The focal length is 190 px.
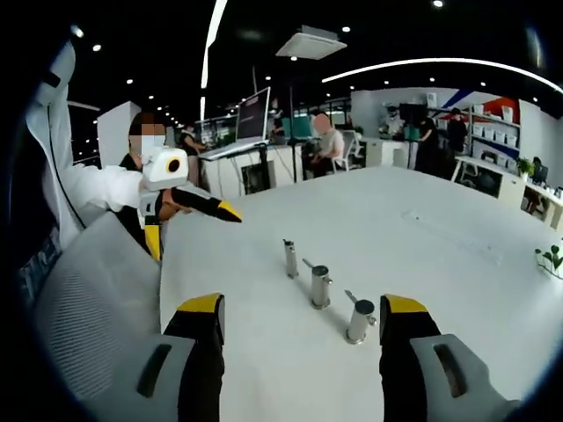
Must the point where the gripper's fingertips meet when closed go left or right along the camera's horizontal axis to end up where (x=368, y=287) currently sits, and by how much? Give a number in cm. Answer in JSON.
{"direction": "right", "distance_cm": 10.7}

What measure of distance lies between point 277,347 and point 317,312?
70 mm

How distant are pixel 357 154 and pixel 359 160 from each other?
0.130 metres

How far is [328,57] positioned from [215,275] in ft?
14.252

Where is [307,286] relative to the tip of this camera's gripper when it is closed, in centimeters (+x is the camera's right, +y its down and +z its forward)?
(1.8, 4.3, 13.8)

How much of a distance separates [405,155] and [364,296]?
3901 mm

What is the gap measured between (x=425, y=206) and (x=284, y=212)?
1.411 ft

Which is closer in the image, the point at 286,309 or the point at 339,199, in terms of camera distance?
the point at 286,309

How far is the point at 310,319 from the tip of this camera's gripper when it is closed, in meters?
0.111

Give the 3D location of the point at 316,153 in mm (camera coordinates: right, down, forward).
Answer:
(321, -843, 2423)

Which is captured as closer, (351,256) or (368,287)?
(368,287)

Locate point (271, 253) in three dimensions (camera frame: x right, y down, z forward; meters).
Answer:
(-0.040, 0.071, 0.345)

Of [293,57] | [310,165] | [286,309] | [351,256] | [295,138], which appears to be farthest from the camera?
[293,57]

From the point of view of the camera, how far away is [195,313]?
0.257 feet

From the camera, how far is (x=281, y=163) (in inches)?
86.03

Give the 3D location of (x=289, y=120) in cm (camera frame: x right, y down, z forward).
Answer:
(-2.8, -99.1, 178.1)

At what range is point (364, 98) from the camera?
4.471 metres

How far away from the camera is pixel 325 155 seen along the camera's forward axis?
7.547ft

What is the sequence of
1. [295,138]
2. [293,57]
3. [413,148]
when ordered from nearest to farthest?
[295,138] < [293,57] < [413,148]

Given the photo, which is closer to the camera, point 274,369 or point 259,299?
point 274,369

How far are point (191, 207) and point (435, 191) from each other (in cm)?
80.4

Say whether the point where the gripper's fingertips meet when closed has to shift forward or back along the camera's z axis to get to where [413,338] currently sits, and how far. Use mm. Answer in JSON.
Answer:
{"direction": "back", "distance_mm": 72}

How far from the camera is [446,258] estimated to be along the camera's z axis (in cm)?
26.2

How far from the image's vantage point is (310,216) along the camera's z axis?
0.470m

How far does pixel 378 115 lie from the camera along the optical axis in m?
4.398

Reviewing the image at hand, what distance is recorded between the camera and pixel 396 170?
34.47 inches

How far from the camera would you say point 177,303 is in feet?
0.762
